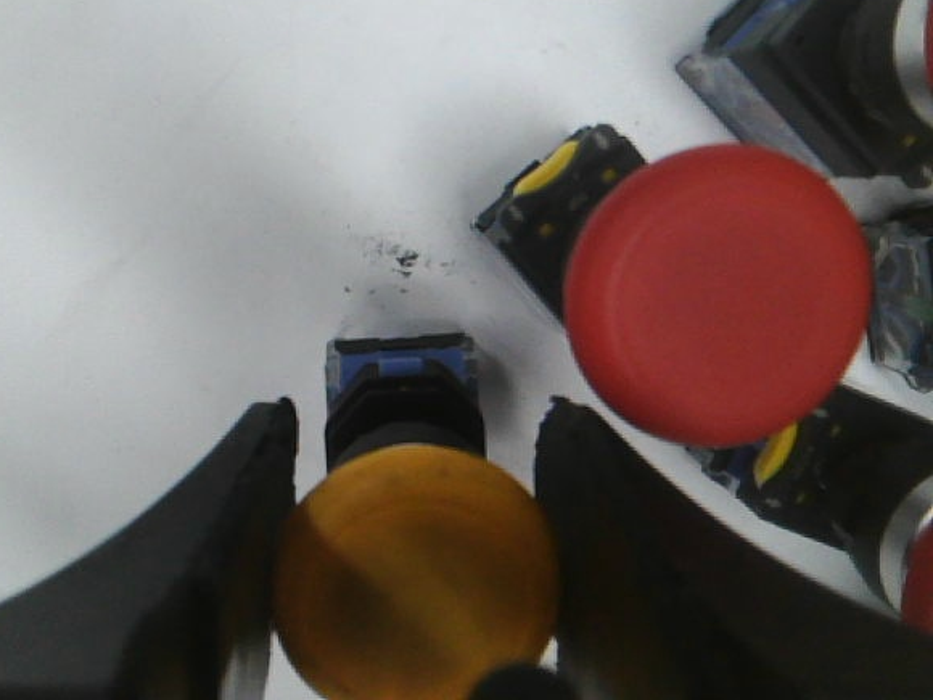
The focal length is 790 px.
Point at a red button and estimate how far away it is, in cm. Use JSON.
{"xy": [719, 277], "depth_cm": 9.6}
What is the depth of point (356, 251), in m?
0.168
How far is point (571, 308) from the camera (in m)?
0.098
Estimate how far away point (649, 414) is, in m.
0.099
